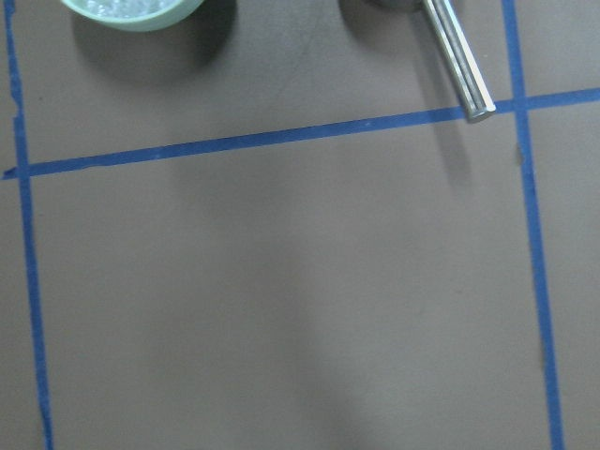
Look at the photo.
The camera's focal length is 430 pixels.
| true distance the surface at x=65, y=382 to the surface at x=34, y=222 | 5.3 inches. |
| true distance the surface at x=410, y=342 to the surface at x=387, y=67 | 8.6 inches. |
| true distance the surface at x=231, y=307 to the surface at x=63, y=25 | 10.6 inches. |
| lens-to-surface at x=520, y=22 distance | 13.3 inches. |
| camera range to the surface at x=63, y=25 | 13.9 inches. |
